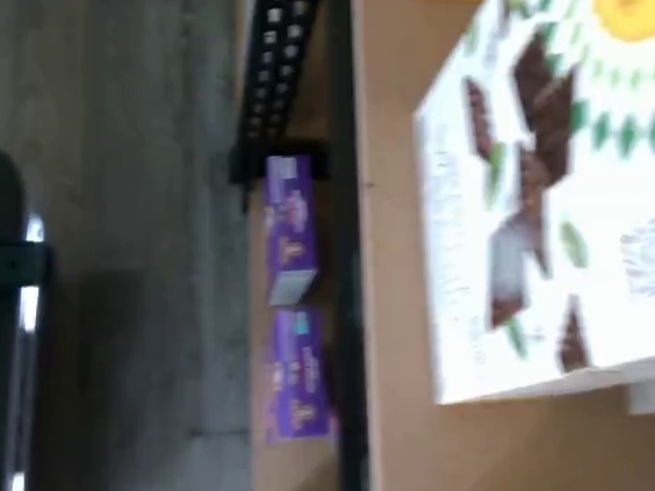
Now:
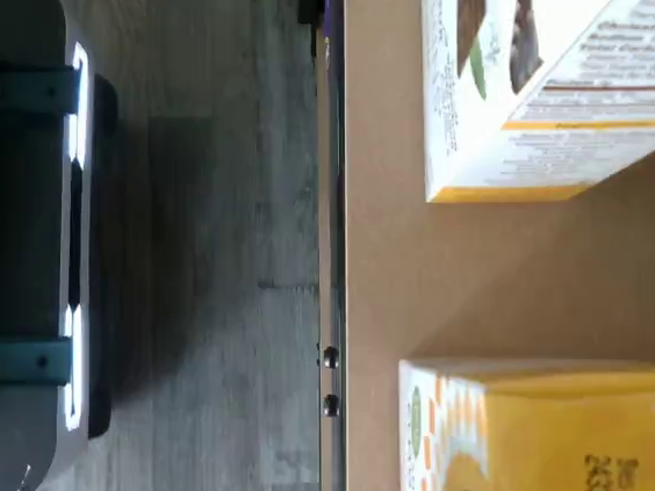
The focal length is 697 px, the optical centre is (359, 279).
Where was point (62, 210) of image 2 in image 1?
[15, 376]
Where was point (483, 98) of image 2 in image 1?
[523, 358]
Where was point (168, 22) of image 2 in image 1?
[103, 181]
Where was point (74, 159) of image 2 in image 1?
[27, 324]
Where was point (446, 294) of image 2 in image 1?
[460, 482]
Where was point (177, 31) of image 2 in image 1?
[111, 190]
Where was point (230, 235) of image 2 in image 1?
[159, 384]
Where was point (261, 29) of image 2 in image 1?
[193, 189]
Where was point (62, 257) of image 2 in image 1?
[13, 423]
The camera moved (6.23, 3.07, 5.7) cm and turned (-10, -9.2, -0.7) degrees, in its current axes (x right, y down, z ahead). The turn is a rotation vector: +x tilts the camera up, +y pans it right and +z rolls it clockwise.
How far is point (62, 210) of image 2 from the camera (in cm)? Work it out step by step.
Match in image 1: (15, 376)
Lens distortion: small
With the camera's turn undone = (15, 376) rotated by (10, 9.2, 0.7) degrees = (147, 248)
Shift in x = 147 - 62 = 85 px
Pixels from centre = 147 - 359 = -212 px
Depth = (focal length * move right - pixels from centre * move ahead) / shift = (697 * 6.23 - (-212) * 5.7) / 85 = (4342.31 - (-1208.4)) / 85 = 5550.71 / 85 = 65.3 cm
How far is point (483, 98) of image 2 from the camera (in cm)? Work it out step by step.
Match in image 1: (523, 358)
Lens distortion: small
With the camera's turn undone = (523, 358) rotated by (10, 9.2, 0.7) degrees = (646, 239)
Shift in x = 646 - 483 = 163 px
Pixels from centre = 646 - 359 = 287 px
Depth = (focal length * move right - pixels from centre * move ahead) / shift = (697 * 6.23 - 287 * 5.7) / 163 = (4342.31 - 1635.9) / 163 = 2706.41 / 163 = 16.6 cm
